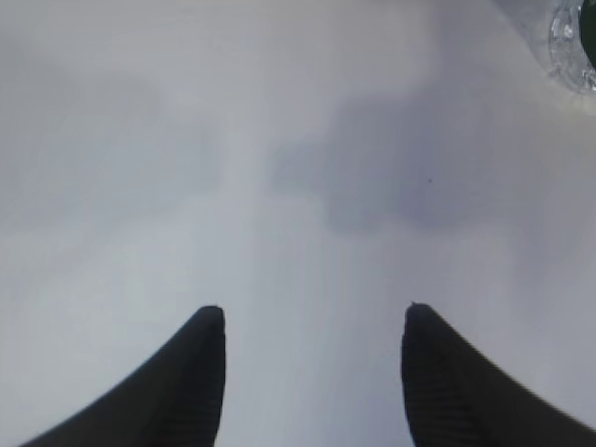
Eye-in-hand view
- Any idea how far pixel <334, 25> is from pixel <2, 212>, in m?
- My estimate is 0.173m.
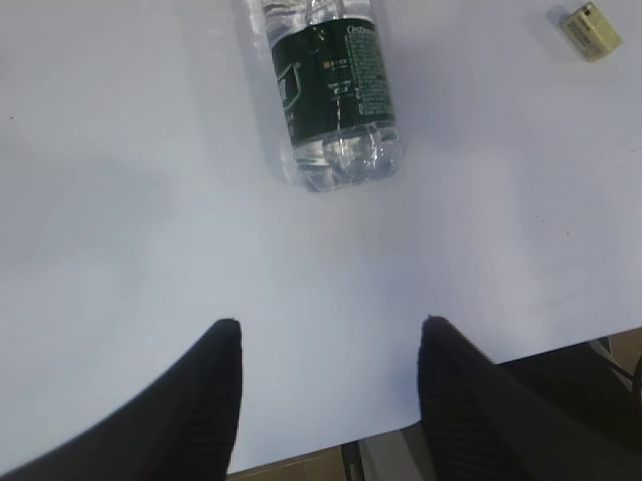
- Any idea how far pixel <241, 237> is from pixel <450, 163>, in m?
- My estimate is 0.141m.
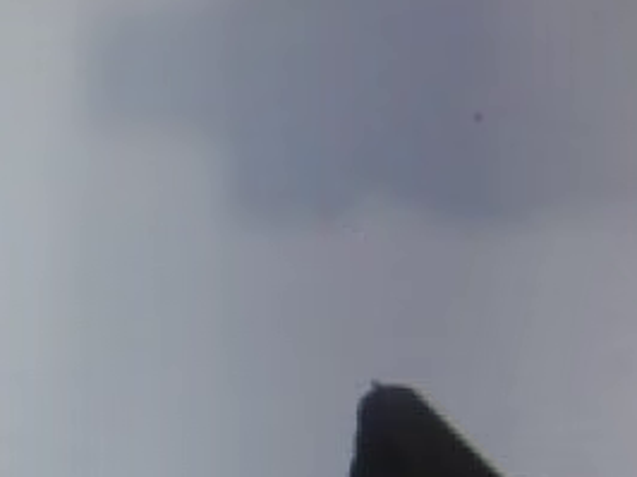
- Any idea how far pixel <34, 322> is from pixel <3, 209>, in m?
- My estimate is 0.024m.
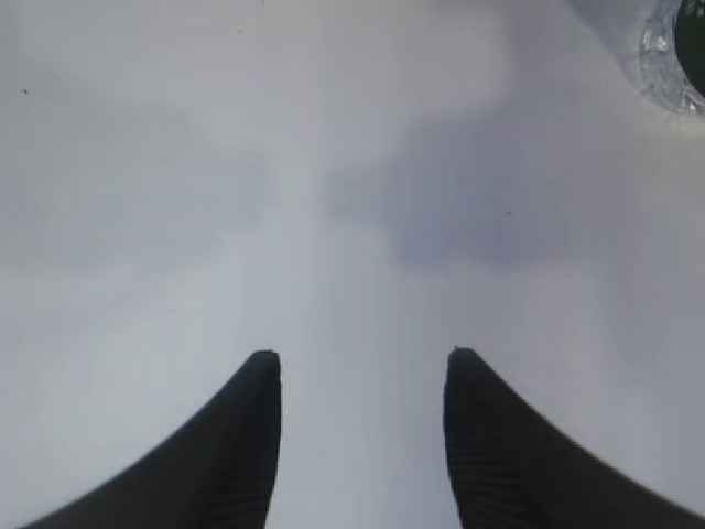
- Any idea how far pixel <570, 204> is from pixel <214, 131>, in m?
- My estimate is 0.159m.
